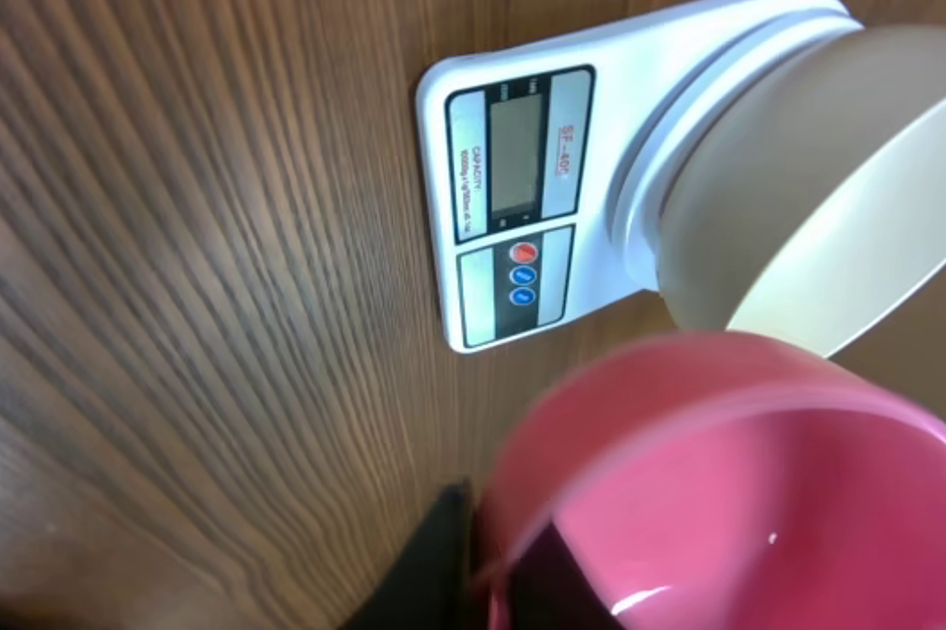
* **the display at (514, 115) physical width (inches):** 0.7
